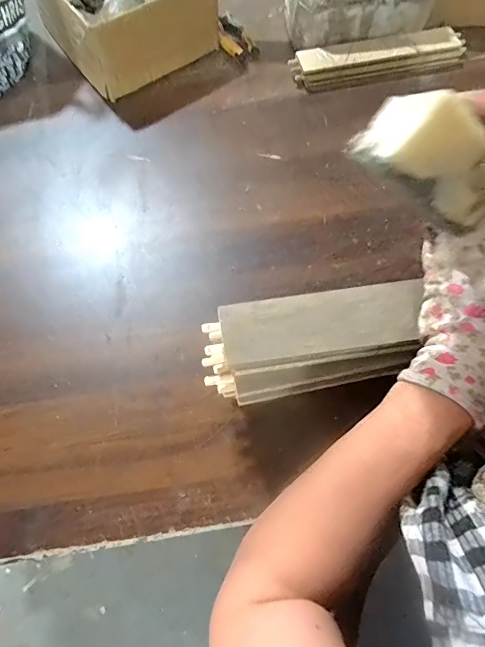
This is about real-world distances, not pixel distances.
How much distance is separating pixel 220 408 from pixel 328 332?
0.616 feet

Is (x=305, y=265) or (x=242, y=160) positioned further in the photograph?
(x=242, y=160)

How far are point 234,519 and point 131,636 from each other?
927 mm

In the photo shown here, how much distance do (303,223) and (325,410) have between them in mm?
272

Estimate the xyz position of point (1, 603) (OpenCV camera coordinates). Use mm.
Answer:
(-642, 745, 990)

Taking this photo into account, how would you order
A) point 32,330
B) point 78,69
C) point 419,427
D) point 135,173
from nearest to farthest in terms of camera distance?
point 419,427
point 32,330
point 135,173
point 78,69

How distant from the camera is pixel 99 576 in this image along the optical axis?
105.3 cm

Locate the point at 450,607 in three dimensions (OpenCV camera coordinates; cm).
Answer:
(9.2, 12.7, 18.3)

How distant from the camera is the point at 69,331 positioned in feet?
1.636

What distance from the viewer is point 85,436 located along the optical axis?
1.449 feet

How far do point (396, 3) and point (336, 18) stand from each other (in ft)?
0.336

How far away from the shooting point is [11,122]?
2.099 ft

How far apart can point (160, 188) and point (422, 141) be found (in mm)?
481

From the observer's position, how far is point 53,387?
46.7cm

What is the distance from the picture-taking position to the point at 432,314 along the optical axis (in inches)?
12.42

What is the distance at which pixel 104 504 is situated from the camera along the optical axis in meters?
0.419

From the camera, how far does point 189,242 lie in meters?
0.558

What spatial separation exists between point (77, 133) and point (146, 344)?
1.338 ft

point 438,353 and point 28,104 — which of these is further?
point 28,104

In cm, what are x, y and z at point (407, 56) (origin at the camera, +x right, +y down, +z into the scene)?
(28.5, -46.6, 68.0)

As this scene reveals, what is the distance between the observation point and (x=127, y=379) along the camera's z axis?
474 mm

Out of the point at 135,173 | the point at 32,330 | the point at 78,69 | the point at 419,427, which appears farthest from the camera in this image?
the point at 78,69

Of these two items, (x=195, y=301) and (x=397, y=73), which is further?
(x=397, y=73)
